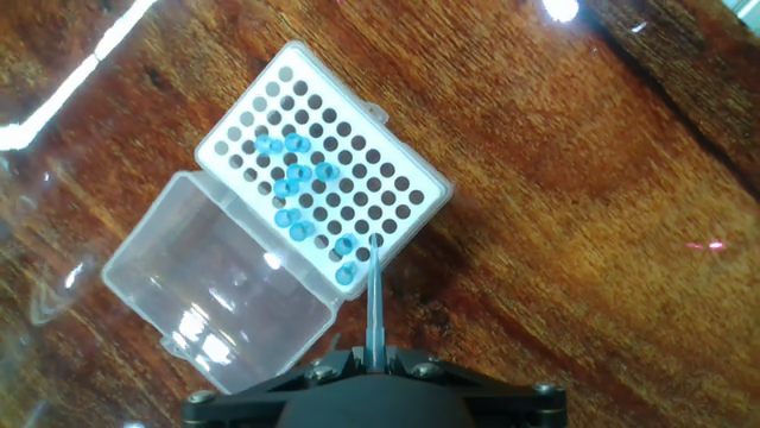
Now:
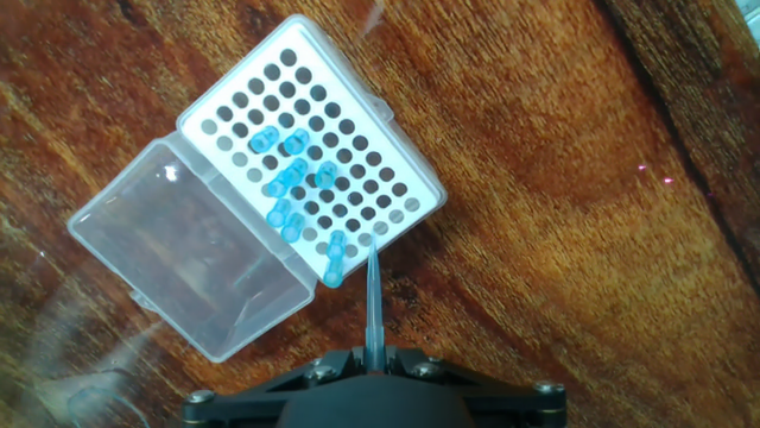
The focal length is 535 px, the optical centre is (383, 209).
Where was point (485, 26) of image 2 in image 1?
[467, 40]
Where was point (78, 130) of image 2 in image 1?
[116, 193]
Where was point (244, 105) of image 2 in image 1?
[250, 123]
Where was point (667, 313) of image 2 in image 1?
[728, 306]
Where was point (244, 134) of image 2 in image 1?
[252, 151]
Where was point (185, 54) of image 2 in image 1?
[206, 109]
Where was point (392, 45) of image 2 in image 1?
[385, 71]
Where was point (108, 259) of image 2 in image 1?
[140, 306]
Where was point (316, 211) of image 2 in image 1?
[325, 216]
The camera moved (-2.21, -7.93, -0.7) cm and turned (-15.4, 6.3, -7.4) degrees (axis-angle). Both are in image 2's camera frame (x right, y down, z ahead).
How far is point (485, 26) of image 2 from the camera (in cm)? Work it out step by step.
Match in image 1: (467, 40)
Lens distortion: small
Corrected for the turn = (467, 40) rotated by (15.4, -6.3, 7.4) degrees = (448, -123)
Parallax in y = -123 - 26 = -149 px
Pixels from centre = -123 - 209 = -332 px
Depth = (focal length × move down - pixels from centre × move ahead) / parallax = (535 × (-7.93) - (-332) × (-0.7)) / (-149) = (-4242.55 - 232.4) / (-149) = -4474.95 / (-149) = 30.0 cm
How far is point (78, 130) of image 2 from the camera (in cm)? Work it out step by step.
Match in image 1: (116, 193)
Lens distortion: small
Corrected for the turn = (116, 193) rotated by (15.4, -6.3, 7.4) degrees = (34, -5)
Parallax in y = -5 - 130 = -135 px
Pixels from centre = -5 - 209 = -214 px
Depth = (focal length × move down - pixels from centre × move ahead) / parallax = (535 × (-7.93) - (-214) × (-0.7)) / (-135) = (-4242.55 - 149.8) / (-135) = -4392.35 / (-135) = 32.5 cm
